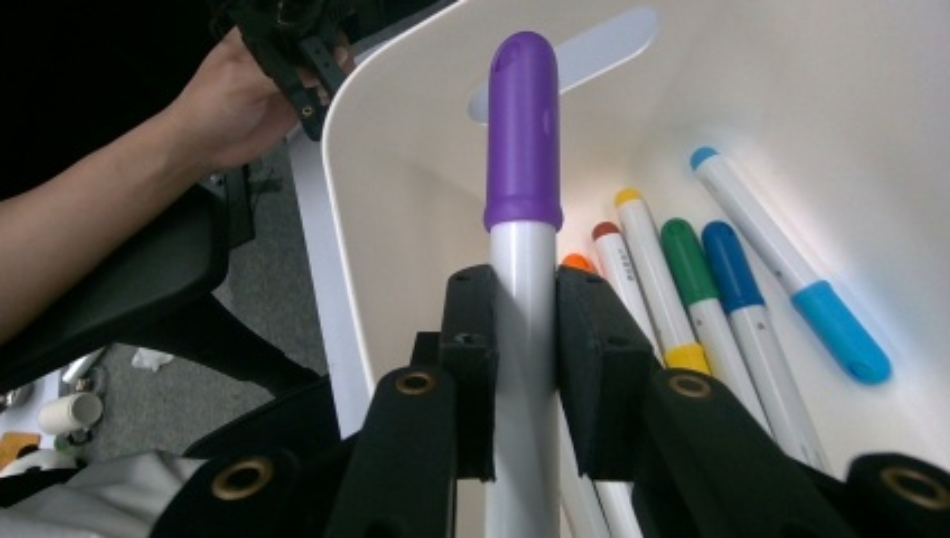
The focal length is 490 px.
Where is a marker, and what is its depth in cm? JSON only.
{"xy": [859, 355], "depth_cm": 20.1}
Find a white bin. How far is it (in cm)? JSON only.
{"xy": [803, 84], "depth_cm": 19.7}
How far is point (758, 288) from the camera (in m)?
0.226
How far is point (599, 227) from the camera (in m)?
0.258
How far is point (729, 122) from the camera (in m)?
0.242
